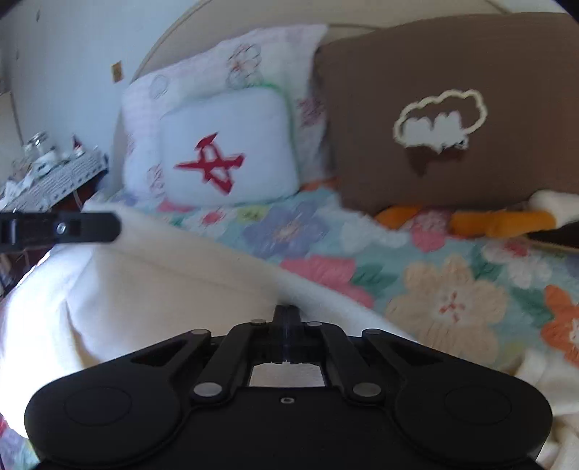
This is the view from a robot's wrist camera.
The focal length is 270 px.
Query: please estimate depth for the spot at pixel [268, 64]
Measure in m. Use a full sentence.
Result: The z-distance from the camera to the spot at pixel [268, 64] is 0.452m.
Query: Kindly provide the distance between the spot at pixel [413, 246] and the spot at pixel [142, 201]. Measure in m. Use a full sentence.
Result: The distance from the spot at pixel [413, 246] to the spot at pixel [142, 201] is 0.664m.
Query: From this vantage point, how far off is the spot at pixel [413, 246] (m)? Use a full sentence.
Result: The spot at pixel [413, 246] sits 0.369m from the camera.
